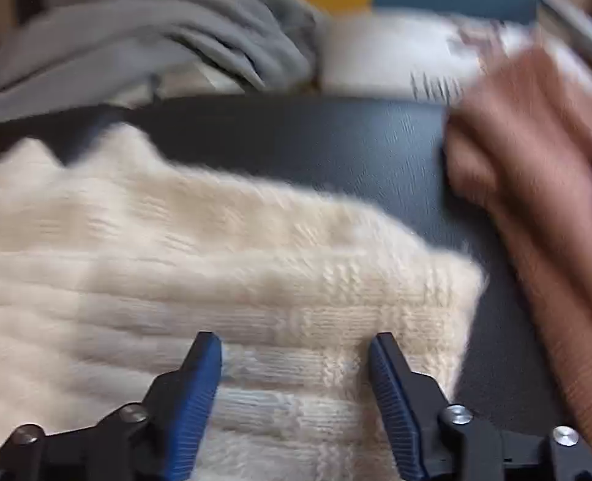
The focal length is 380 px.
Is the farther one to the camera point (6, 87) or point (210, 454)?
point (6, 87)

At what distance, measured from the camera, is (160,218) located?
0.194 meters

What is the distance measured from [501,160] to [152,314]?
7.66 inches

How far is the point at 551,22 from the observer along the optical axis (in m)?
0.540

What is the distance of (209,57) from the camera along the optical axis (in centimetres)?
51.3

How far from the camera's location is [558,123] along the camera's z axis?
0.602 feet

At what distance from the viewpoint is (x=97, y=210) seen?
189mm

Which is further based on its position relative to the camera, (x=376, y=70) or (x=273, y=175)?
(x=376, y=70)

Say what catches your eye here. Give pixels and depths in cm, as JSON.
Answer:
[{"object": "dark worktop", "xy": [325, 142], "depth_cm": 25.2}, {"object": "sweater", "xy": [122, 278], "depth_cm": 15.6}, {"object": "brown garment", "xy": [537, 191], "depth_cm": 17.0}]

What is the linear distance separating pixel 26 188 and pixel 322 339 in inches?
8.63

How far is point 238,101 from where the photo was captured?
29.0cm

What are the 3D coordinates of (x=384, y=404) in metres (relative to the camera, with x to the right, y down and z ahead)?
(0.025, 0.045, 0.096)

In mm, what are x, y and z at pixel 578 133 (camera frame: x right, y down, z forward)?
(175, -66, 178)

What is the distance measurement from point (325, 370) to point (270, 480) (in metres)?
0.044

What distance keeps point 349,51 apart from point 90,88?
1.325 ft

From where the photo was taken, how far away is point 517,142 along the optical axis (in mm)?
186

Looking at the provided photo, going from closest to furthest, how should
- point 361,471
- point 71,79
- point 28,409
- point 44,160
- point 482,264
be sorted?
point 361,471, point 28,409, point 482,264, point 44,160, point 71,79

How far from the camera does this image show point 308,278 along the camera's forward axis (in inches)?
5.29
